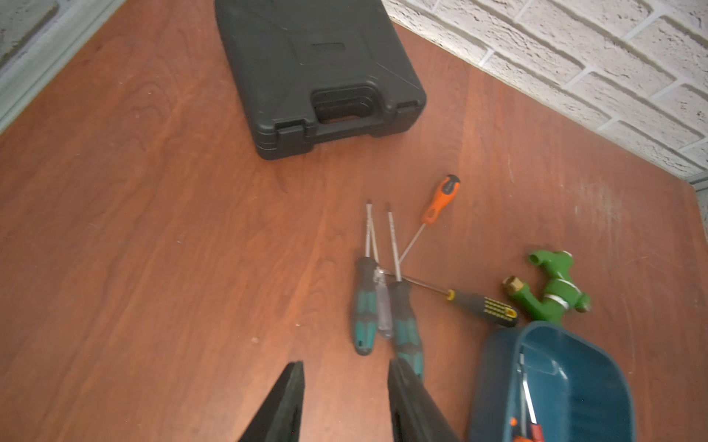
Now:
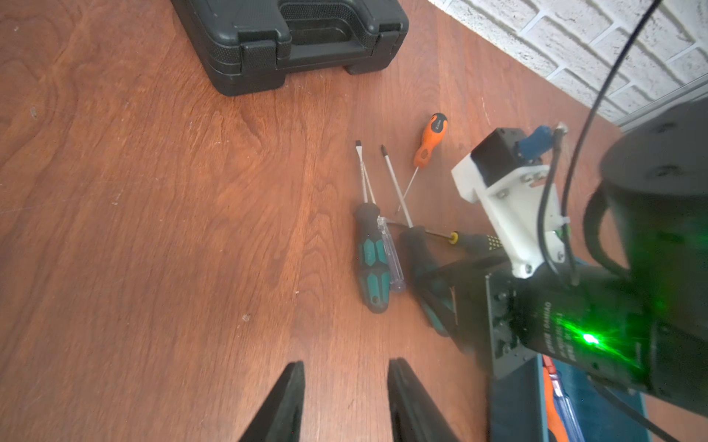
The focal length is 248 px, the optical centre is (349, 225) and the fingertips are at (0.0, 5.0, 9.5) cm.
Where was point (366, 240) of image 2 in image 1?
[360, 290]
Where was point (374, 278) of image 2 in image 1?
[361, 325]
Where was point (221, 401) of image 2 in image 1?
[228, 401]
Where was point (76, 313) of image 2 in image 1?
[145, 318]
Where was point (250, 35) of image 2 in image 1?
[284, 124]
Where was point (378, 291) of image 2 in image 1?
[364, 337]
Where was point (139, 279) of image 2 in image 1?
[186, 299]
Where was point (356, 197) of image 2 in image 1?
[361, 248]
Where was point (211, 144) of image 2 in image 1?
[250, 198]
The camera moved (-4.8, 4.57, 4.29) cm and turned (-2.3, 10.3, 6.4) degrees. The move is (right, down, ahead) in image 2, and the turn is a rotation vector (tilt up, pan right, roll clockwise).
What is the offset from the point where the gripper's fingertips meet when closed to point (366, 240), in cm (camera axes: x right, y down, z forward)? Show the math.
Same point in image 1: (360, 290)
Lens distortion: small
Without the rotation = (360, 290) rotated by (2.3, -10.3, -6.4) degrees = (322, 281)
Parallax in x = 322 - 366 = -44 px
Pixels from centre = 322 - 349 = -27 px
Depth = (focal length · move right - pixels from centre · move ahead) / parallax = (248 · (-4.8) - (-27) · 4.29) / (-44) = (-1190.4 - (-115.83)) / (-44) = -1074.57 / (-44) = 24.4 cm
Right of the camera = (x - centre x) · depth / focal length = (366 - 349) · 24.4 / 248 = 1.7 cm
Down from the camera = (y - centre y) · depth / focal length = (240 - 225) · 24.4 / 248 = 1.5 cm
Offset = (right, down, depth) - fingertips = (1.7, 1.5, 24.4) - (0.0, 5.0, 9.5) = (1.7, -3.5, 14.9) cm
Would closing now pinch that exact spot? no
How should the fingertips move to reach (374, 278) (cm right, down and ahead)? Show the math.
Same point in image 1: (361, 325)
Lens distortion: small
Without the rotation = (361, 325) rotated by (2.3, -10.3, -6.4) degrees = (327, 314)
Parallax in x = 327 - 374 = -47 px
Pixels from centre = 327 - 349 = -22 px
Depth = (focal length · move right - pixels from centre · move ahead) / parallax = (248 · (-4.8) - (-22) · 4.29) / (-47) = (-1190.4 - (-94.38)) / (-47) = -1096.02 / (-47) = 23.3 cm
Right of the camera ≈ 2.4 cm
Down from the camera ≈ 4.7 cm
Offset = (right, down, depth) - fingertips = (2.4, 4.7, 23.3) - (0.0, 5.0, 9.5) = (2.4, -0.3, 13.8) cm
Would closing now pinch that exact spot? no
